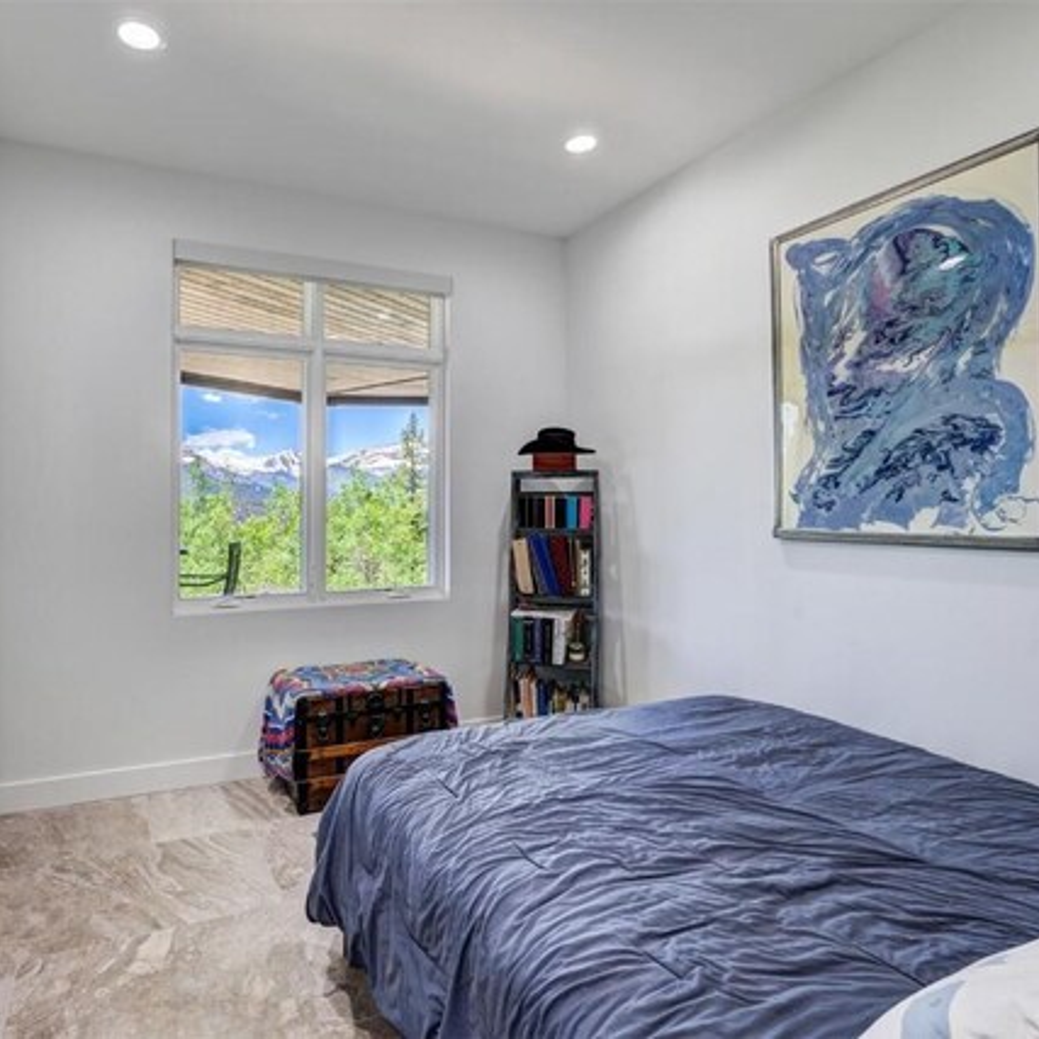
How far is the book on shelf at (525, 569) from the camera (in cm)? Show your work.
Endpoints: (518, 538), (527, 594)
Actual size ~ 30.9 cm
Size in pixels = sqrt((527 - 518)**2 + (594 - 538)**2) = 57 px
Focal length ~ 720 px
Distance = focal length * actual size / size in pixels = 720 * 30.9 / 57 = 390.3 cm
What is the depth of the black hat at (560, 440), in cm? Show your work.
Endpoints: (517, 452), (593, 451)
Actual size ~ 40.4 cm
Size in pixels = sqrt((593 - 517)**2 + (452 - 451)**2) = 76 px
Distance = focal length * actual size / size in pixels = 720 * 40.4 / 76 = 382.7 cm
